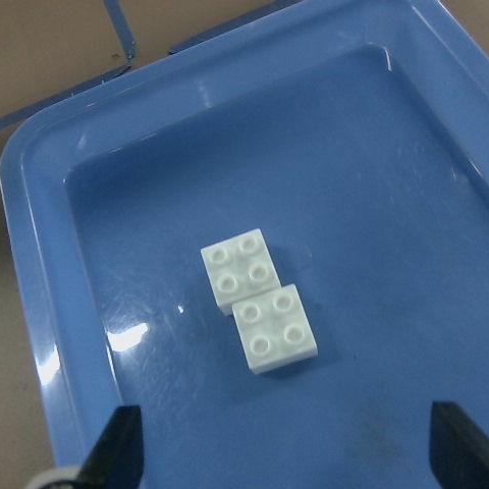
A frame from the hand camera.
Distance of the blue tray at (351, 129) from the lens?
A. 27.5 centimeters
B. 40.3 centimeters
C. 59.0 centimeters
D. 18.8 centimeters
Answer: A.
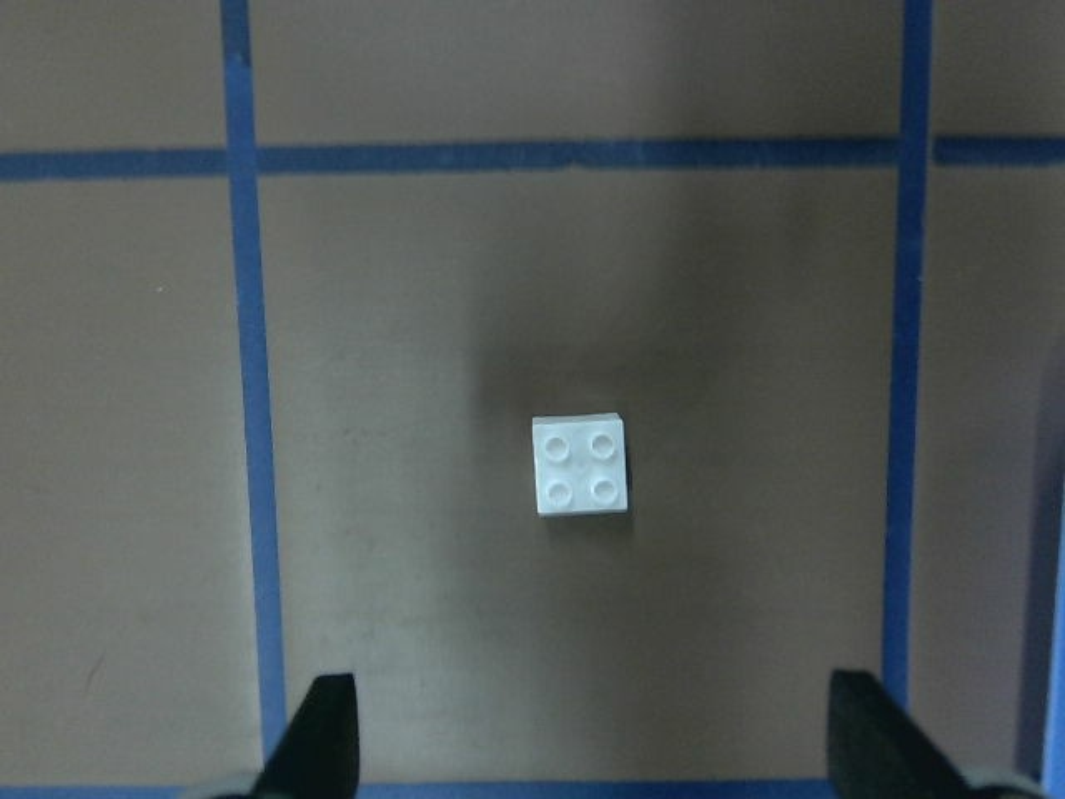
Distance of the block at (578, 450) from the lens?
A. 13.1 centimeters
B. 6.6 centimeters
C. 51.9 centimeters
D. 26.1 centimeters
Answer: D.
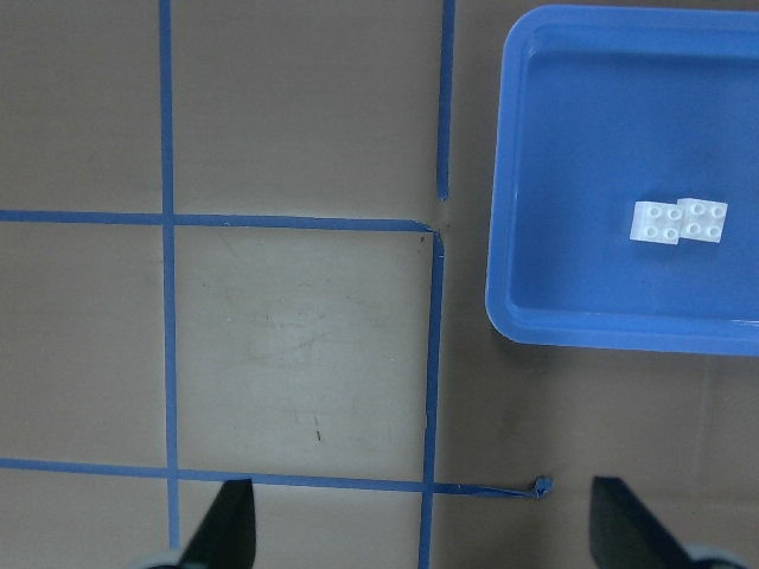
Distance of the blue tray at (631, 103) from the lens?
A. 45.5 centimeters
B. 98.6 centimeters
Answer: A.
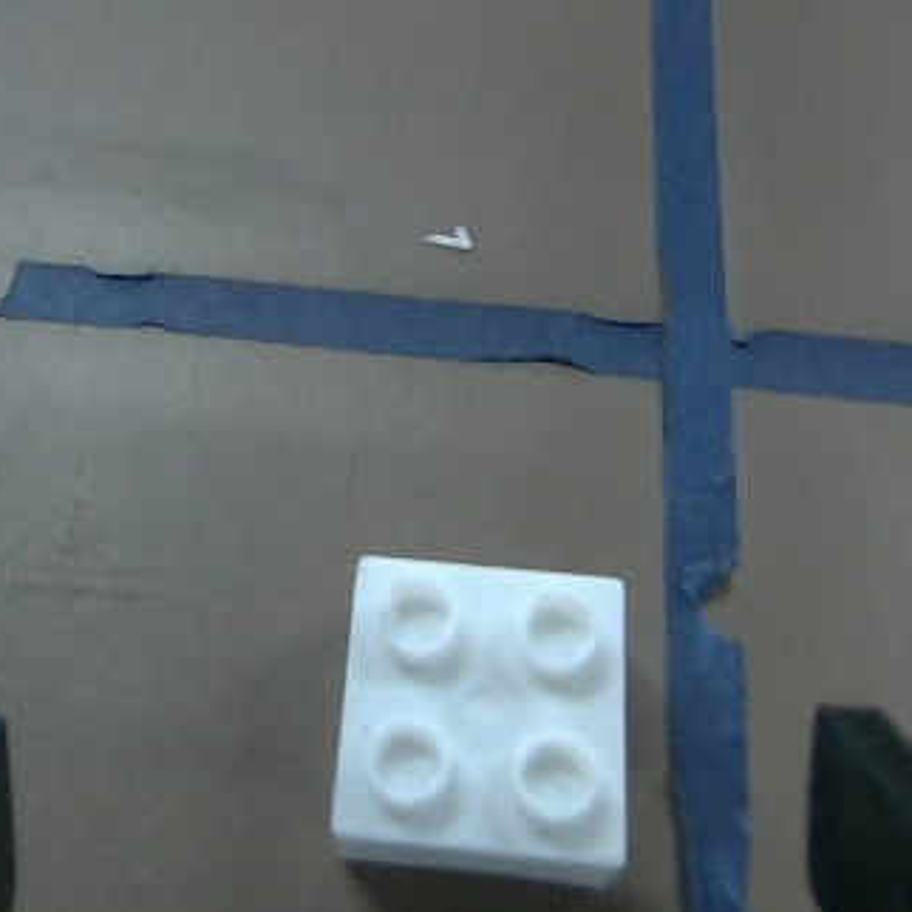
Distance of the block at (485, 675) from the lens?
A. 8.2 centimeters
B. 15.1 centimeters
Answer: B.
